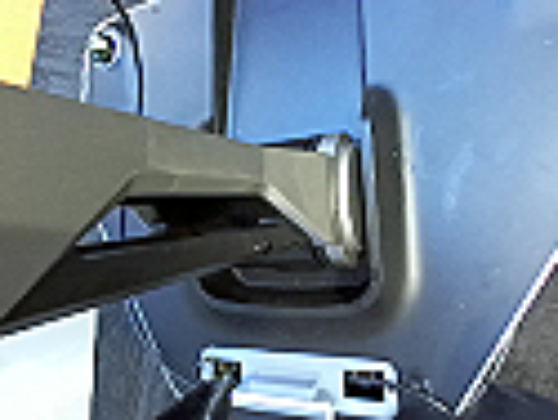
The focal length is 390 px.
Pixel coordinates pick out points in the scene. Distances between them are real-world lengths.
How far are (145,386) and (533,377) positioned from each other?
0.76 m

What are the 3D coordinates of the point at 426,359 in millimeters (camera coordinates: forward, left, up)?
(360, -138, -140)

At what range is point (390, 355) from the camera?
1.226ft

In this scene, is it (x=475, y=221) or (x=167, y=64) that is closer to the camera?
(x=475, y=221)

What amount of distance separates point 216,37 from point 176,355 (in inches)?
15.75

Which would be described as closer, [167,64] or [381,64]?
[381,64]

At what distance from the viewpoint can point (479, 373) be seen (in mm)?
337

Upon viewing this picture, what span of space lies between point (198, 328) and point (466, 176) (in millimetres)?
336

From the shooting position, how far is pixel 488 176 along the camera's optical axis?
0.34 m

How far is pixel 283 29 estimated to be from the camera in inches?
18.46

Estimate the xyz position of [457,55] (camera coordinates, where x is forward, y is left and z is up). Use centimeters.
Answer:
(36.0, -16.7, 14.4)

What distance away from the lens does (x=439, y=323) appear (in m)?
0.35

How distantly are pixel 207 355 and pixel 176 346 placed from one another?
0.05 metres

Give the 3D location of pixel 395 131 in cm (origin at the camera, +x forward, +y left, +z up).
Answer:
(37.7, -11.3, 7.6)

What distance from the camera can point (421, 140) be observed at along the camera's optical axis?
36.6cm

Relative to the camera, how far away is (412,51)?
0.38 metres

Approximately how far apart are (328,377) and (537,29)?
14.91 inches

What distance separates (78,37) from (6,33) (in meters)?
0.24

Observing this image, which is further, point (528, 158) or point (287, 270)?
point (287, 270)

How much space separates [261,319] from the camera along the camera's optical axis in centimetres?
42.5

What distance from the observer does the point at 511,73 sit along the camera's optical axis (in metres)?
0.34
